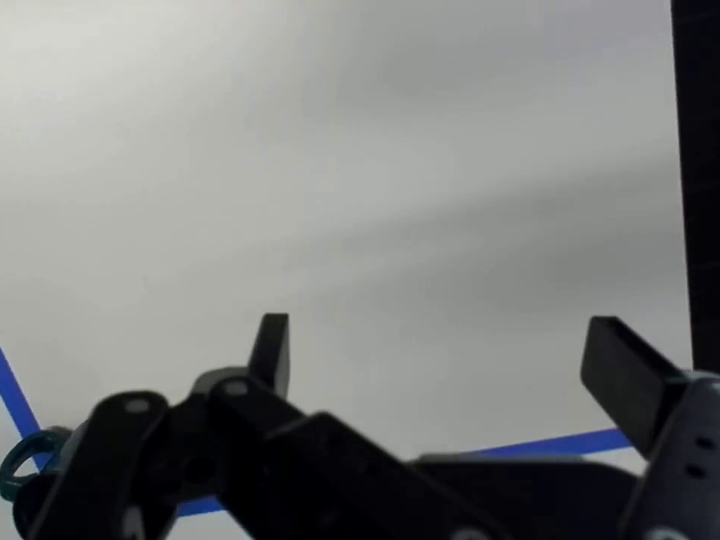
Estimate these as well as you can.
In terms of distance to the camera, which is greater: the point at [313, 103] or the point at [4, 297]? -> The more distant is the point at [4, 297].
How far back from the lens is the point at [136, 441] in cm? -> Approximately 9.6 cm.
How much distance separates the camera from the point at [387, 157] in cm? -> About 43.6 cm from the camera.
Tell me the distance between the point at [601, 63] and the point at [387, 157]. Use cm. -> 16.7 cm
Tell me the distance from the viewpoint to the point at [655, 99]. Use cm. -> Roughly 41.6 cm from the viewpoint.
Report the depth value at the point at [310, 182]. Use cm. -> Maybe 44.5 cm.
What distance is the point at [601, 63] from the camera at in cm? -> It's 40.9 cm away.
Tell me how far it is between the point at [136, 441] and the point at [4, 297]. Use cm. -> approx 48.6 cm
